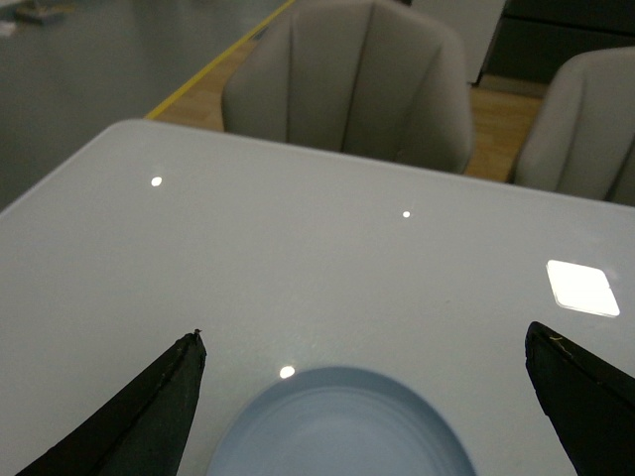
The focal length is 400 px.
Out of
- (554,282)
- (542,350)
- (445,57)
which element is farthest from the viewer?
(445,57)

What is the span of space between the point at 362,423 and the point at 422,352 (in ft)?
0.318

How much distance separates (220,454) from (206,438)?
31 mm

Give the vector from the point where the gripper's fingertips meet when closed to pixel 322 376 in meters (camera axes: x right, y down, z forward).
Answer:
(-0.005, 0.096, 0.248)

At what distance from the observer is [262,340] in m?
0.383

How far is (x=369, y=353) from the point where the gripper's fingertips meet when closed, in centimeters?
29.4

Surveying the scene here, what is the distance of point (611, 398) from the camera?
7.4 centimetres

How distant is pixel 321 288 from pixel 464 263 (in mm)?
185

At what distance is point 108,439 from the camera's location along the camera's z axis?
6.4 centimetres

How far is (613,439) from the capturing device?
7.3cm

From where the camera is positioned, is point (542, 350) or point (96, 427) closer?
point (96, 427)

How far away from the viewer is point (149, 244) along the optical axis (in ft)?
1.555

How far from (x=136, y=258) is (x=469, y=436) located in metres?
0.388

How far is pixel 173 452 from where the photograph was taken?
9.0 centimetres

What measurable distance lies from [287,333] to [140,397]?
1.062 ft

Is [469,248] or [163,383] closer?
[163,383]

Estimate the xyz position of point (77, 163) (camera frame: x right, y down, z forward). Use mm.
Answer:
(-360, -121, 588)

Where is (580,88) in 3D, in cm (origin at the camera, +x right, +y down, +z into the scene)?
(45.5, -26.9, 67.9)

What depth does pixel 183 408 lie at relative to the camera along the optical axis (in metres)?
0.091

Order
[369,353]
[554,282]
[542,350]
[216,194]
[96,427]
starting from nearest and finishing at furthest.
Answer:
[96,427] → [542,350] → [369,353] → [554,282] → [216,194]

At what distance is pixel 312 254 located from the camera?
47.9cm

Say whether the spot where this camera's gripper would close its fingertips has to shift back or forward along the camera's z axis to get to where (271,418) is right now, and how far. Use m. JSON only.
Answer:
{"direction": "forward", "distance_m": 0.222}

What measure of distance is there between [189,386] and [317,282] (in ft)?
1.163

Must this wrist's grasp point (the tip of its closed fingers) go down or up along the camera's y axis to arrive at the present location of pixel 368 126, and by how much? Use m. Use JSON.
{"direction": "up", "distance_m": 0.257}

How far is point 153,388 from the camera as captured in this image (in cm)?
7.6

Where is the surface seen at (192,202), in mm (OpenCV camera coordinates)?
(-170, -56, 538)

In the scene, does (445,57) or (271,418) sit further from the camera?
(445,57)
